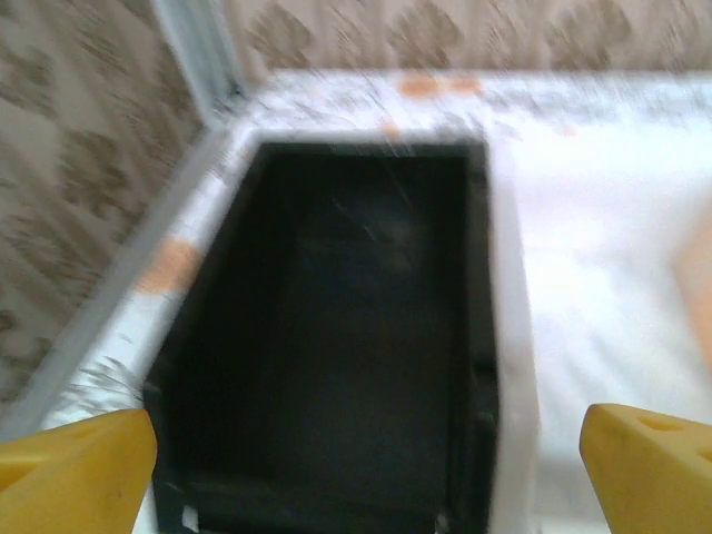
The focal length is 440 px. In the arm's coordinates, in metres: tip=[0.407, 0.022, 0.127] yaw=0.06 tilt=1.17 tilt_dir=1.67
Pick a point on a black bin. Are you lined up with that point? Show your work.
Black bin: at (334, 334)
Spot straight below the gripper: (392, 529)
Offset right in the picture ≈ -0.027 m
Offset up in the picture ≈ 0.095 m
Picture right, in the arm's axes = (cos(yaw), sin(yaw)) = (cos(0.06), sin(0.06)) = (0.998, 0.060)
Picture up, in the arm's axes = (-sin(yaw), cos(yaw)) = (-0.060, 0.998)
Move = offset right · picture right + offset up · picture up = -0.027 · (0.998, 0.060) + 0.095 · (-0.060, 0.998) = (-0.033, 0.093) m
Target = tip + move = (0.407, 0.022) + (-0.033, 0.093) = (0.374, 0.115) m
Distance to move = √((-0.033)² + 0.093²) = 0.099 m
Lined up (within 0.02 m)? 0.099 ≥ 0.02, so no
